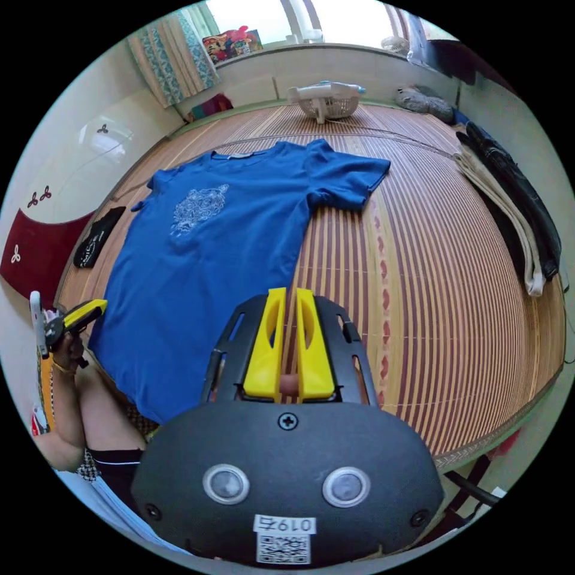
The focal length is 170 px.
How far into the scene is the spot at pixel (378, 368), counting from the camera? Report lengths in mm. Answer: 212 mm
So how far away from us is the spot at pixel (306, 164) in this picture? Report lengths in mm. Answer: 366 mm
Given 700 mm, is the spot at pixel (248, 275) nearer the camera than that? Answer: yep
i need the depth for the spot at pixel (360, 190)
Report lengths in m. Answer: 0.316 m
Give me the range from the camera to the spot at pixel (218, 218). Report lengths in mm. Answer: 357 mm
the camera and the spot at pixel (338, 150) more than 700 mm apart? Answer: nope
